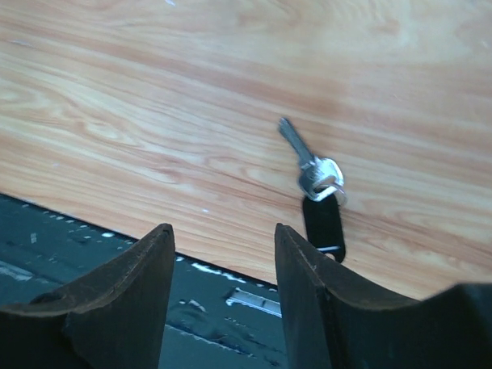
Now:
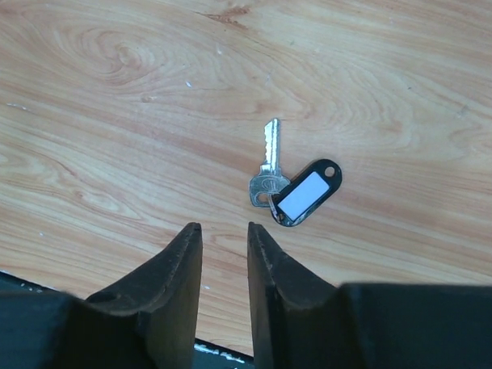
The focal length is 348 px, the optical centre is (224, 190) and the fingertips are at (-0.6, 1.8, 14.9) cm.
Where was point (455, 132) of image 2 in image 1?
[462, 26]
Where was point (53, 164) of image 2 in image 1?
[57, 97]
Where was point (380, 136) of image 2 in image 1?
[375, 39]
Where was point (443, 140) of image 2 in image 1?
[448, 36]
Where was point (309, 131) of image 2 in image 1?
[296, 40]
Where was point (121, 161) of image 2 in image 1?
[115, 89]
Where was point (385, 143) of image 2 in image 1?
[381, 46]
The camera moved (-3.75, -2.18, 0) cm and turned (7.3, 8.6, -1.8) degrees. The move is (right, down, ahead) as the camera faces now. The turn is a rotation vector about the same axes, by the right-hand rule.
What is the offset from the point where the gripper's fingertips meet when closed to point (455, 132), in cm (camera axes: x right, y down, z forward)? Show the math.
Match in image 1: (462, 26)
Lens distortion: small
Corrected for the turn = (462, 26) rotated by (-7.3, -8.6, 1.8) degrees = (387, 94)
Shift in x = 387 − 455 = -68 px
Pixels from centre = 387 − 224 = 163 px
Depth = (focal length × move right − pixels from centre × move ahead) / shift = (348 × (-3.75) − 163 × 0) / (-68) = (-1305 − 0) / (-68) = -1305 / (-68) = 19.2 cm
Right of the camera = (x − centre x) × depth / focal length = (455 − 224) × 19.2 / 348 = 12.7 cm
Down from the camera = (y − centre y) × depth / focal length = (132 − 190) × 19.2 / 348 = -3.2 cm
From the fingertips = (right, down, depth) − fingertips = (12.7, -3.2, 19.2) − (-0.6, 1.8, 14.9) = (13.3, -5.0, 4.3) cm
Between the fingers? no
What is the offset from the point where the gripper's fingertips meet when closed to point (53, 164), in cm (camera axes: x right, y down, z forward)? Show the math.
Match in image 1: (57, 97)
Lens distortion: small
Corrected for the turn = (57, 97) rotated by (-7.3, -8.6, 1.8) degrees = (-4, 131)
Shift in x = -4 − 53 = -57 px
Pixels from centre = -4 − 224 = -228 px
Depth = (focal length × move right − pixels from centre × move ahead) / shift = (348 × (-3.75) − (-228) × 0) / (-57) = (-1305 − 0) / (-57) = -1305 / (-57) = 22.9 cm
Right of the camera = (x − centre x) × depth / focal length = (53 − 224) × 22.9 / 348 = -11.3 cm
Down from the camera = (y − centre y) × depth / focal length = (164 − 190) × 22.9 / 348 = -1.7 cm
From the fingertips = (right, down, depth) − fingertips = (-11.3, -1.7, 22.9) − (-0.6, 1.8, 14.9) = (-10.7, -3.5, 8.0) cm
Between the fingers? no
